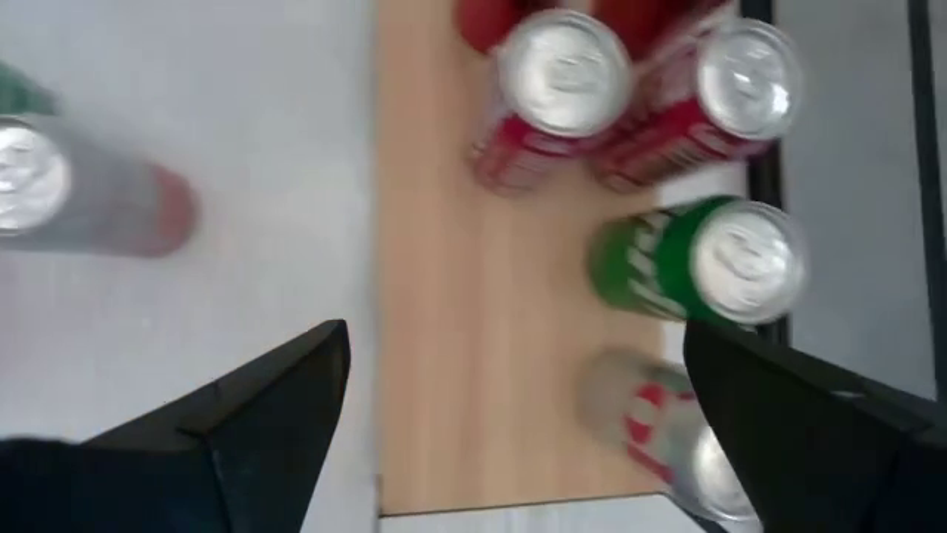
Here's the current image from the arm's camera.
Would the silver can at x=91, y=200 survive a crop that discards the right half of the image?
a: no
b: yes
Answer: b
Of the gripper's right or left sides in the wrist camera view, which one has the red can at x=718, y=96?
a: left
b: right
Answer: b
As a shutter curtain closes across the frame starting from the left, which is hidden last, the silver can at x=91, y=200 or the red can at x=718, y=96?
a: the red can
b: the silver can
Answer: a
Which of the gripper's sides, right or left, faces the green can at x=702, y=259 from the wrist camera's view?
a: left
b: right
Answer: b
